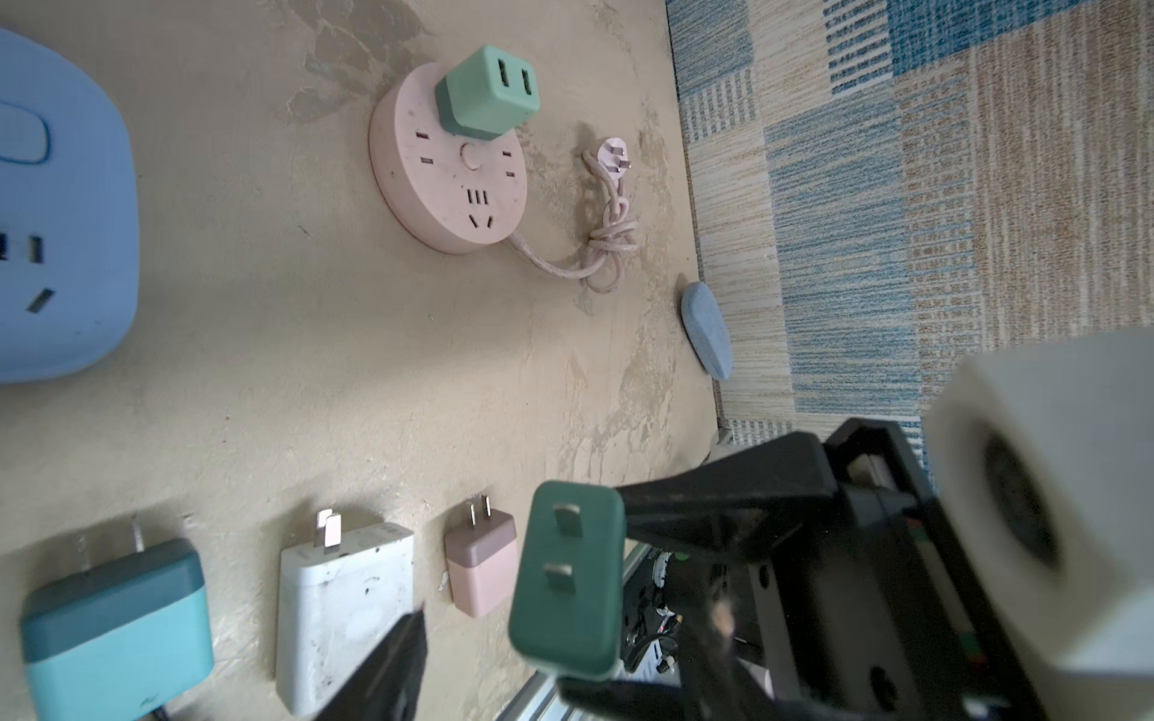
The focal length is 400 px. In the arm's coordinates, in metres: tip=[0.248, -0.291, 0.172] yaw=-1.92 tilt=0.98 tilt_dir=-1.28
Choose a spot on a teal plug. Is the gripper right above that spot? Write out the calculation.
Teal plug: at (114, 626)
Spot straight below the gripper: (312, 472)
Offset right in the image ≈ -0.065 m
Offset up in the image ≈ -0.032 m
Image right, in the arm's axes = (cos(yaw), sin(yaw)) = (cos(-1.92), sin(-1.92)) = (-0.342, -0.940)
Image up, in the arm's axes = (-sin(yaw), cos(yaw)) = (0.940, -0.342)
Move = offset right × image right + offset up × image up = -0.065 × (-0.342, -0.940) + (-0.032) × (0.940, -0.342) = (-0.008, 0.072) m
New position = tip + move = (0.248, -0.291) + (-0.008, 0.072) = (0.240, -0.219) m
Length of the move = √((-0.008)² + 0.072²) = 0.072 m
Lined up (within 0.02 m)? 0.072 ≥ 0.02, so no
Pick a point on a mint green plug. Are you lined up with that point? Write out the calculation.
Mint green plug: at (487, 94)
Spot straight below the gripper: (312, 472)
Offset right in the image ≈ 0.061 m
Offset up in the image ≈ 0.184 m
Image right, in the arm's axes = (cos(yaw), sin(yaw)) = (cos(-1.92), sin(-1.92)) = (-0.342, -0.940)
Image up, in the arm's axes = (-sin(yaw), cos(yaw)) = (0.940, -0.342)
Move = offset right × image right + offset up × image up = 0.061 × (-0.342, -0.940) + 0.184 × (0.940, -0.342) = (0.152, -0.120) m
New position = tip + move = (0.248, -0.291) + (0.152, -0.120) = (0.400, -0.411) m
Length of the move = √(0.152² + (-0.120)²) = 0.194 m
Lined up (within 0.02 m)? 0.194 ≥ 0.02, so no
